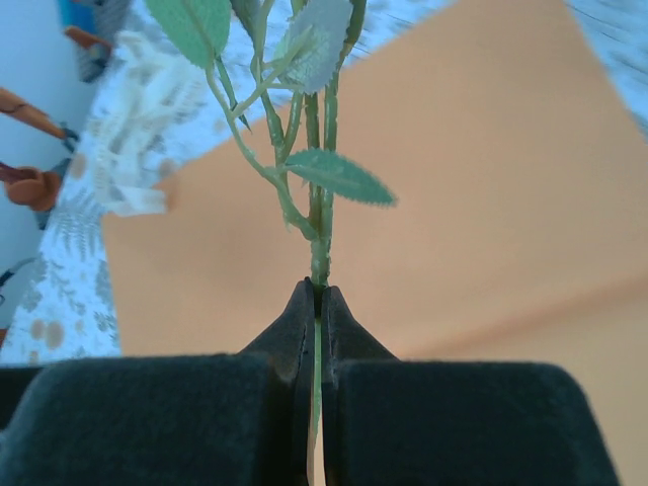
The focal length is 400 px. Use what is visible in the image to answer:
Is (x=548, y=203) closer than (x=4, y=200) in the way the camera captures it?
Yes

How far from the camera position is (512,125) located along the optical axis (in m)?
0.323

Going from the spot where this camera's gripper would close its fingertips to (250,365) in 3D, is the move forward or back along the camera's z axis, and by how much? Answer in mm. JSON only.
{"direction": "back", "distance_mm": 114}

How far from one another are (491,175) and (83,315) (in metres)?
0.520

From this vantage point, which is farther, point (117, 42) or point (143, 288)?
point (117, 42)

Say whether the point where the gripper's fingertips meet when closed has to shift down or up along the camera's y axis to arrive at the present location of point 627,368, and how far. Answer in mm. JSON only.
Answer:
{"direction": "down", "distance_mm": 68}

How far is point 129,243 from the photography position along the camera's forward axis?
19.70 inches

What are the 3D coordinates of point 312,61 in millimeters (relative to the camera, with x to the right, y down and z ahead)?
(-4, -46, 101)

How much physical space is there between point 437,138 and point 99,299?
456mm

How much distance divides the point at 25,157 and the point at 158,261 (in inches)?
12.00

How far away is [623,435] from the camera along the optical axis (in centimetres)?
26.9

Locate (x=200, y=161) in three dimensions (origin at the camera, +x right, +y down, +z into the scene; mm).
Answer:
(-146, -93, 464)

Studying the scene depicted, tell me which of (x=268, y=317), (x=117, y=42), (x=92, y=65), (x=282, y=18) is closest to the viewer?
(x=268, y=317)

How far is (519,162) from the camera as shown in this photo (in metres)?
0.317

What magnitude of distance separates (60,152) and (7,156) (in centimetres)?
6.9

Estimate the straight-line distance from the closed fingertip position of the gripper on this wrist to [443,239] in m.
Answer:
0.212

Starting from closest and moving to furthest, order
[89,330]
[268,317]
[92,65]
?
[268,317] → [89,330] → [92,65]

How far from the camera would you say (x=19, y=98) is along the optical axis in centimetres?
55.0

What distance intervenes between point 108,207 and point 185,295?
0.600ft

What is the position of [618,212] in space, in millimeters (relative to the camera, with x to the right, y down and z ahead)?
(211, -21, 285)

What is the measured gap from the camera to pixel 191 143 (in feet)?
1.555

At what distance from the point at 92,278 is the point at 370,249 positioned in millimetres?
386

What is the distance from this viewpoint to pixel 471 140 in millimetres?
335

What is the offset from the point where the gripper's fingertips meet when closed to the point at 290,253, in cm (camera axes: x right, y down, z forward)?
(-3.4, -0.7, 24.9)

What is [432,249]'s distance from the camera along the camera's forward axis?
33.8 cm

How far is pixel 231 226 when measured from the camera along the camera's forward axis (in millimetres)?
434

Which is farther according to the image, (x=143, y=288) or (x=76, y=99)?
(x=76, y=99)
